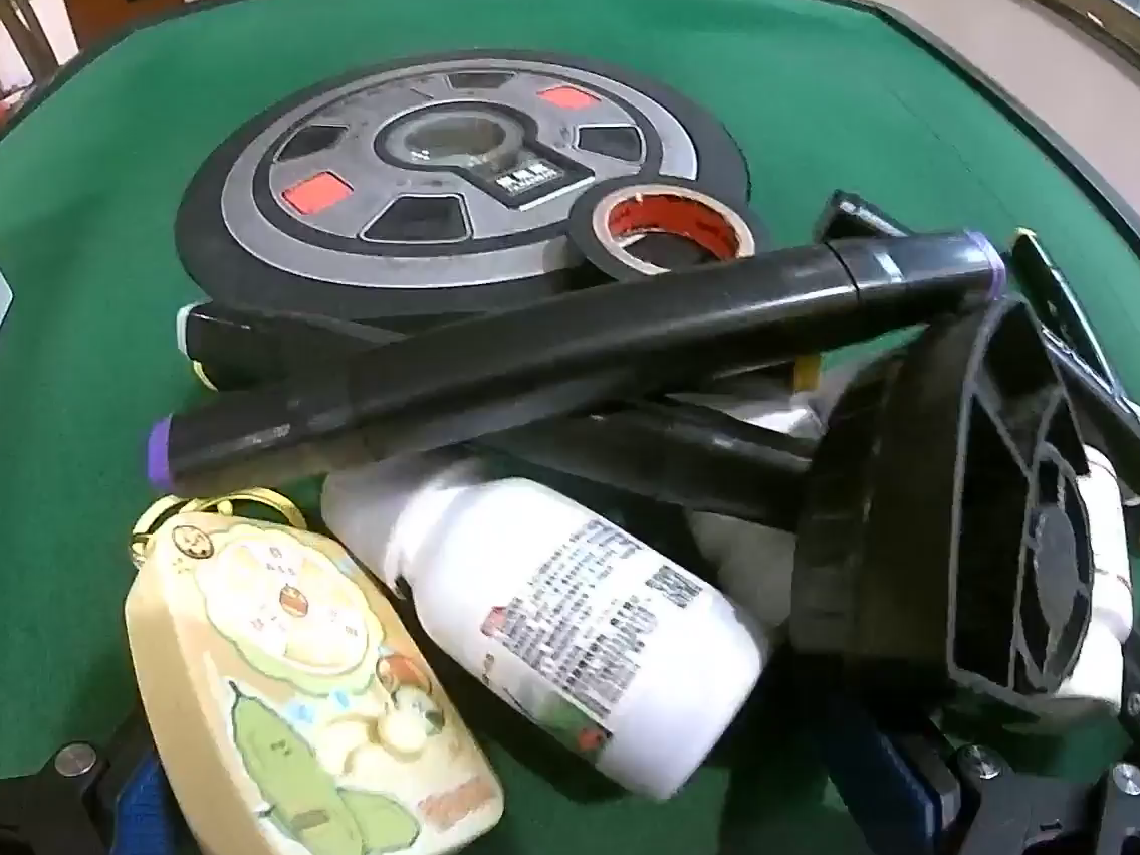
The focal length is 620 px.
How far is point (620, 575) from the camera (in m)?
0.09
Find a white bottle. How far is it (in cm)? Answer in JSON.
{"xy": [580, 639], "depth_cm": 8.1}
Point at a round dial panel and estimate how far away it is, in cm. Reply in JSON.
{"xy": [439, 177], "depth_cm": 21.3}
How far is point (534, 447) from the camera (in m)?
0.10
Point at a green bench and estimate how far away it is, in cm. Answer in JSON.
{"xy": [67, 378], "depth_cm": 16.1}
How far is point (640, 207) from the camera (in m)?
0.18
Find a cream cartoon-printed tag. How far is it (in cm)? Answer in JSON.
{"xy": [313, 709], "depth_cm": 7.7}
